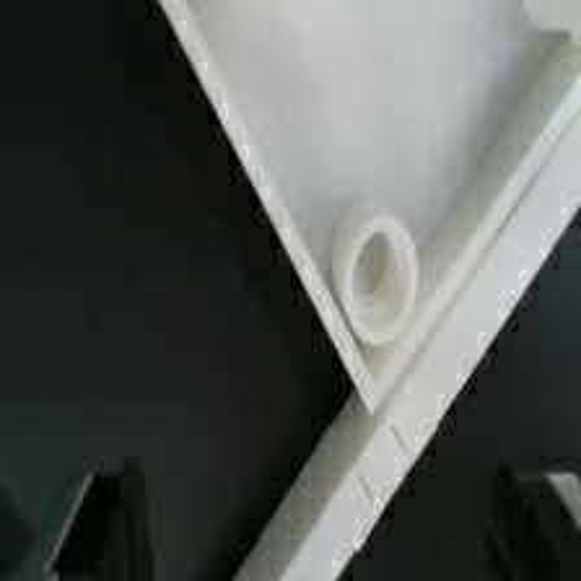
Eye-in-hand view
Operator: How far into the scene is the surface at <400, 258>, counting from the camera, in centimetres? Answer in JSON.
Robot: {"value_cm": 18.5}
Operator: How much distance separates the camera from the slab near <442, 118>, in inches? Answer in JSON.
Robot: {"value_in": 7.8}
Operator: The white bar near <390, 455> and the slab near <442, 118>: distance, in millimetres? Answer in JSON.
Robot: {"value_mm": 94}
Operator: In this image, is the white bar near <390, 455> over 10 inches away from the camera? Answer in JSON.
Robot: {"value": false}
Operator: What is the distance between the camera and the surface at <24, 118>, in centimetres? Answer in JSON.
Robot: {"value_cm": 17.4}
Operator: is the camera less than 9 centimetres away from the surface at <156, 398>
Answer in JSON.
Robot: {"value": false}
